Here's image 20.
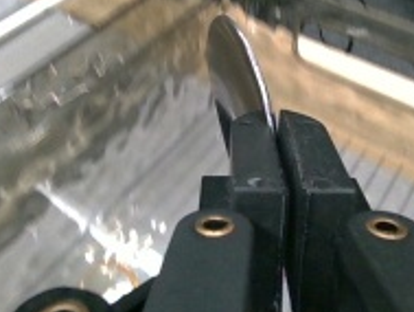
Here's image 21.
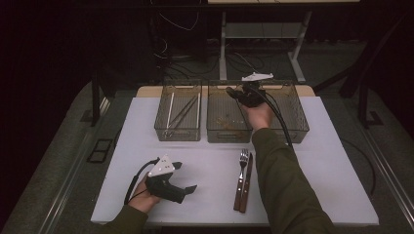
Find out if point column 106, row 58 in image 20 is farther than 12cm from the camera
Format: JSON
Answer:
{"result": true}
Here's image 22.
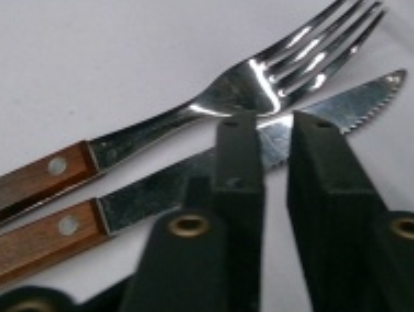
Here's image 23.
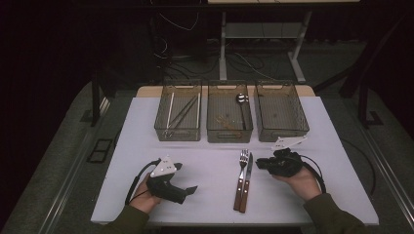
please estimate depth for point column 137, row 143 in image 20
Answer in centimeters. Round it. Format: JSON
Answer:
{"result_cm": 26}
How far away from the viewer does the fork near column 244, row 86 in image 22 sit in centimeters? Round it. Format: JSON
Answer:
{"result_cm": 16}
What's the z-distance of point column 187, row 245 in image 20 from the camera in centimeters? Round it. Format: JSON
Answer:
{"result_cm": 7}
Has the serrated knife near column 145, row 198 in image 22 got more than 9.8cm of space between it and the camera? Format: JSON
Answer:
{"result": true}
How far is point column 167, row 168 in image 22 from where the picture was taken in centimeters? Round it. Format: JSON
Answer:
{"result_cm": 15}
